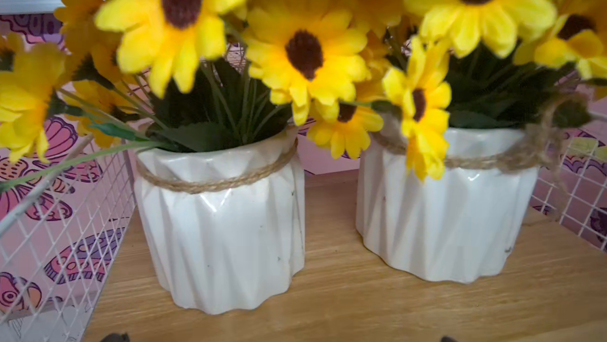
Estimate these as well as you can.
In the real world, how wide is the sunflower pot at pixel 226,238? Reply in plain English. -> It's about 0.078 m across.
